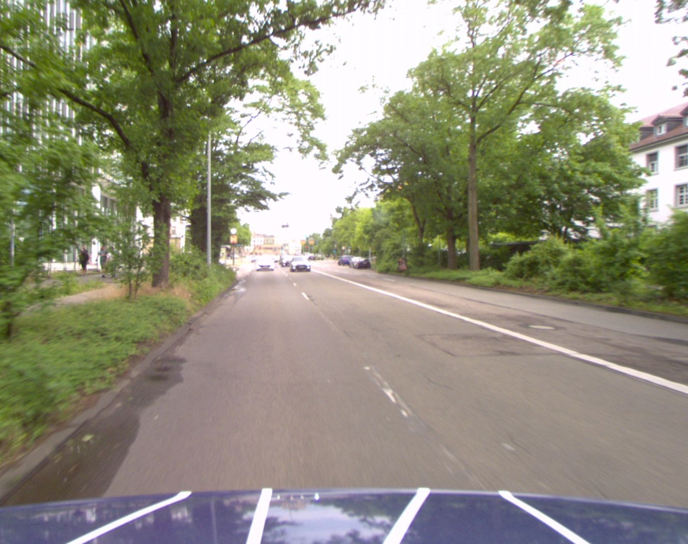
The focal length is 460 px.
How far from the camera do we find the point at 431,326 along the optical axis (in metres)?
10.2

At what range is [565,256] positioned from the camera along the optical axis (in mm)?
21081

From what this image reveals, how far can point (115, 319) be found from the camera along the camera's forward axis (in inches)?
301

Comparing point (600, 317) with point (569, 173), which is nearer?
point (600, 317)

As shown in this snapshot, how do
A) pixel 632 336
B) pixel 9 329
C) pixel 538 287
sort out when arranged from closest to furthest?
pixel 9 329 → pixel 632 336 → pixel 538 287

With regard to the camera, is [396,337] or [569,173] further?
[569,173]

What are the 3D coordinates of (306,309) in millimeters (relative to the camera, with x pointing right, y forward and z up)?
(-1160, 13044, -1037)

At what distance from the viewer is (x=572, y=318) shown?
12499mm

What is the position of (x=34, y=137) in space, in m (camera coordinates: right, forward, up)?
(-4.15, 5.55, 1.80)

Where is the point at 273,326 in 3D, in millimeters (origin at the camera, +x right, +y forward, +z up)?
(-1622, 10074, -1194)

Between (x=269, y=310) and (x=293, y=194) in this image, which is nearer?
(x=269, y=310)

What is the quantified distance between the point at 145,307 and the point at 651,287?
1457cm

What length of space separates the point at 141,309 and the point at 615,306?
13777 millimetres

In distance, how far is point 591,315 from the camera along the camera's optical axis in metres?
13.6

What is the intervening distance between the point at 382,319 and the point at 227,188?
586 inches

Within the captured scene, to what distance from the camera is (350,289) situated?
19.9 m

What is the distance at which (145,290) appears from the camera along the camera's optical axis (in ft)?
38.3

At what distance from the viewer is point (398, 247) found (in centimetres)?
4401

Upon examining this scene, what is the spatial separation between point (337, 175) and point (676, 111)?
117 ft

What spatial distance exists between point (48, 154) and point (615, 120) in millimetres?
23760

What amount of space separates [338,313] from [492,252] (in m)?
32.3

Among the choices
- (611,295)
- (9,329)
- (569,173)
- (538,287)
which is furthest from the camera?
(569,173)

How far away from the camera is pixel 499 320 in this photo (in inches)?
442
